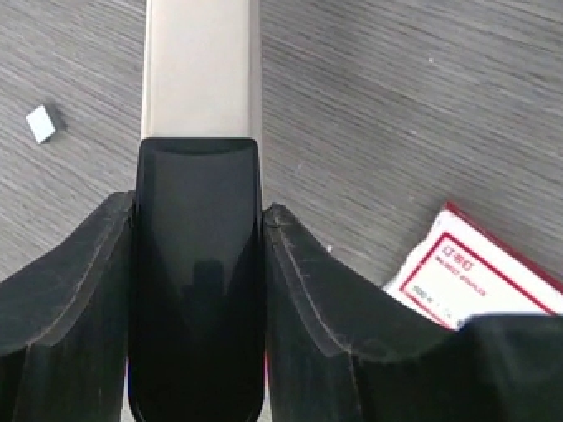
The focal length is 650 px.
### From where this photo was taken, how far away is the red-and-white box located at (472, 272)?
0.223 metres

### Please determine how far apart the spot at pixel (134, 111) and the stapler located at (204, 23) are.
0.136 metres

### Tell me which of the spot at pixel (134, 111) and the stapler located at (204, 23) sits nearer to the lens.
the stapler located at (204, 23)

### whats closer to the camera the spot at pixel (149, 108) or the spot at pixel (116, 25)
the spot at pixel (149, 108)

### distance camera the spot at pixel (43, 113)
0.281 metres

